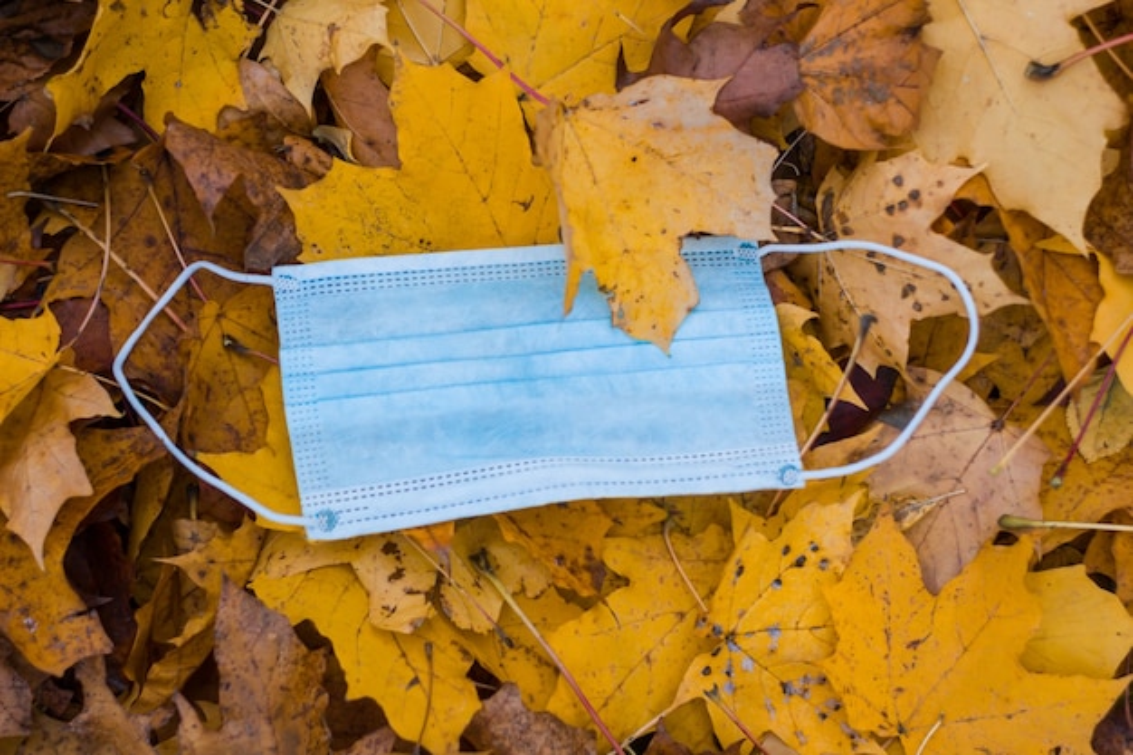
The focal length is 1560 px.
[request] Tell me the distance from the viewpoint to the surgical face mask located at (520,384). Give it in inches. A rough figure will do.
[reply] 21 inches
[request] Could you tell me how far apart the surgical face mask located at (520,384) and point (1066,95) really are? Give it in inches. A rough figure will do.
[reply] 8 inches
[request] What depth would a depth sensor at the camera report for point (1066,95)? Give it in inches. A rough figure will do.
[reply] 21 inches
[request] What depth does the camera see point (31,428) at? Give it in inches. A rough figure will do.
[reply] 21 inches
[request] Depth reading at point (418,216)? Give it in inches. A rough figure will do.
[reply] 21 inches
